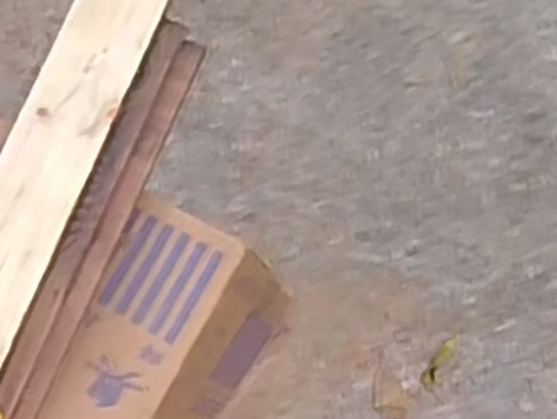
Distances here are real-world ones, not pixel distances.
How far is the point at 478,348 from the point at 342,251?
25.6cm

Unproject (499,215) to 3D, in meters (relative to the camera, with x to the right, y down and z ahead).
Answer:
(0.329, 0.010, 1.404)

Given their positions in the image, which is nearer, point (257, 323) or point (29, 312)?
point (29, 312)

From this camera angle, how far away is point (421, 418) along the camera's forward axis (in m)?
1.269

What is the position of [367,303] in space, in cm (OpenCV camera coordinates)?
(12.4, 13.0, 130.1)

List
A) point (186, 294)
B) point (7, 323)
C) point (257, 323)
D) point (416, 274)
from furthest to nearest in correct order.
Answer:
point (416, 274) > point (257, 323) > point (186, 294) > point (7, 323)

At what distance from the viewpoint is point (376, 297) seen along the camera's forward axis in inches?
51.32

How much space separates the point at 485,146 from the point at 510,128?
0.171 feet

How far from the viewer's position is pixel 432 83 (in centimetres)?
147.4

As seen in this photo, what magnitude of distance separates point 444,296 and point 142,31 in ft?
2.130

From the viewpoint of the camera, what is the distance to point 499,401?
4.158 ft

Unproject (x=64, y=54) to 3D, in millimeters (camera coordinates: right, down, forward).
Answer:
(-191, -136, 864)

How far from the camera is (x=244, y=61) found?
172.7 cm

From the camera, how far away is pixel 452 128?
1.424 m

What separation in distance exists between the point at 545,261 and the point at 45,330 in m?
0.816

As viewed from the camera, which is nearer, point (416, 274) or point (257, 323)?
point (257, 323)

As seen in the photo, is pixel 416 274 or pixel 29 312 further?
pixel 416 274

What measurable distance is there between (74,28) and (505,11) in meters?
0.888

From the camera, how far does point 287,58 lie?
1619mm

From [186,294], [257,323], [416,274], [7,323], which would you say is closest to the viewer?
[7,323]

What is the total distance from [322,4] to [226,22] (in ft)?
0.749

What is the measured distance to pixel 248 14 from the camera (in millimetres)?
1600

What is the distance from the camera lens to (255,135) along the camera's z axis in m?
1.531
